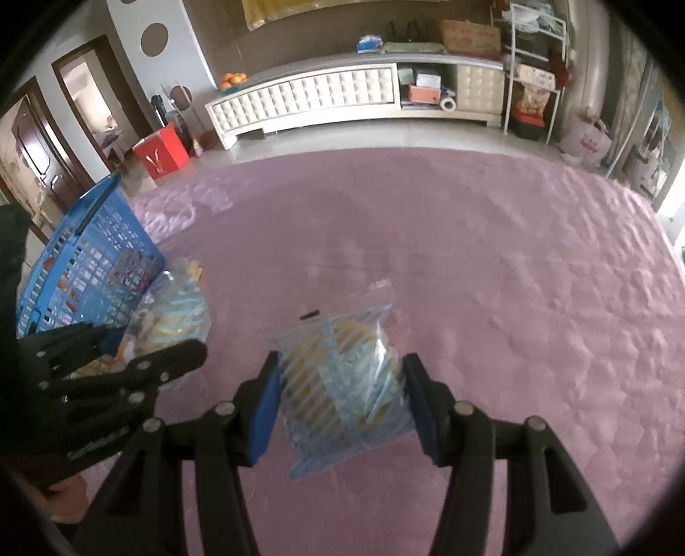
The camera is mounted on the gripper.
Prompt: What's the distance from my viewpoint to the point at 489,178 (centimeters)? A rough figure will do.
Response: 24 centimeters

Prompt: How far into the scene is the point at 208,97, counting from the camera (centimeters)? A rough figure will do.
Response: 133 centimeters

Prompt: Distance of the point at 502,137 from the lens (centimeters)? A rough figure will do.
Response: 102 centimeters

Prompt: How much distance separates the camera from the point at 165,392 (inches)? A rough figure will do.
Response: 7 inches

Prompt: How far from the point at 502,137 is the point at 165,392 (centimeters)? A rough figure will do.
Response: 158 centimeters

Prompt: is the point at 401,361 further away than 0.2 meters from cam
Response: no

